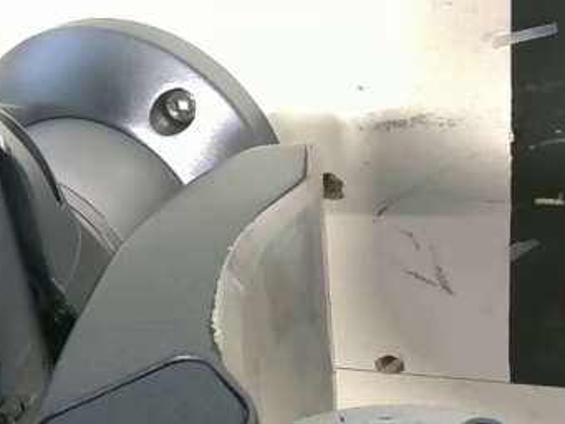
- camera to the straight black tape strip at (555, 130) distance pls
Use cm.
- 16.9 cm
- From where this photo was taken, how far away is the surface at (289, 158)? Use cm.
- 11.2 cm
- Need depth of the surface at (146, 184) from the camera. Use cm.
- 18.3 cm
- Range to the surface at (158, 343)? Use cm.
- 7.8 cm
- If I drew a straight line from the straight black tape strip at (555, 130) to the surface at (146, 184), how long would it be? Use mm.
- 112 mm
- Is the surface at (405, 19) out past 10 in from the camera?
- no
